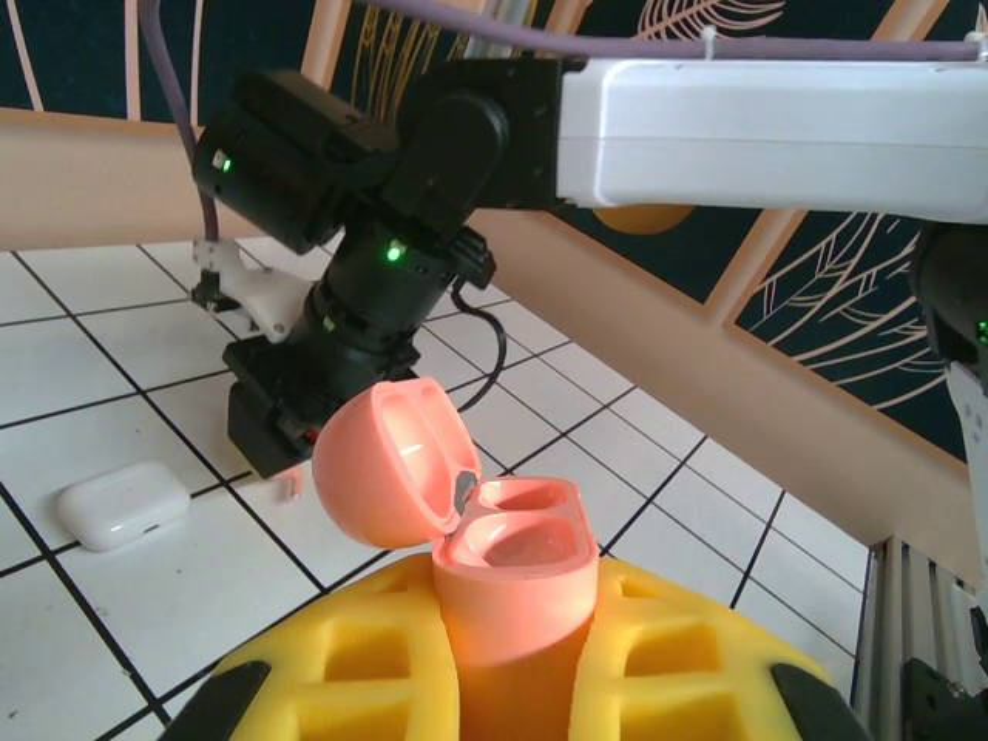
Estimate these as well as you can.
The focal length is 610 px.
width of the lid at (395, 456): 20 mm
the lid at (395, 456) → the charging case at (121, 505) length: 323 mm
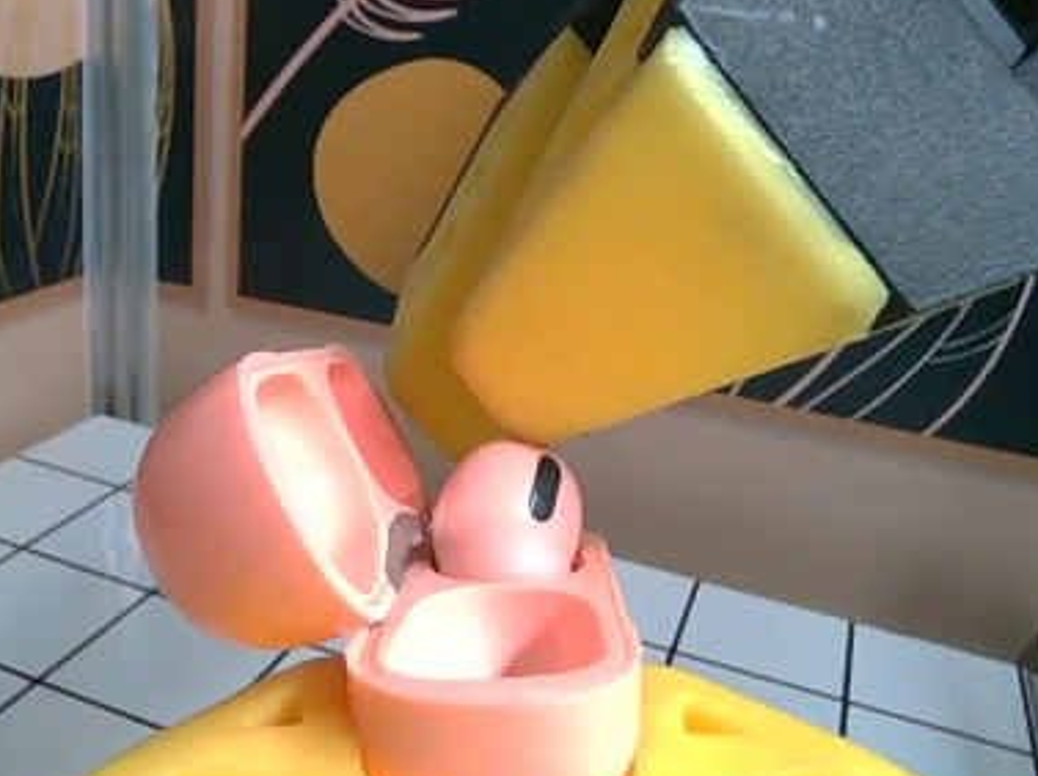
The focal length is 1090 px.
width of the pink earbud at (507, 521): 14 mm
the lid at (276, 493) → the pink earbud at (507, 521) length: 29 mm
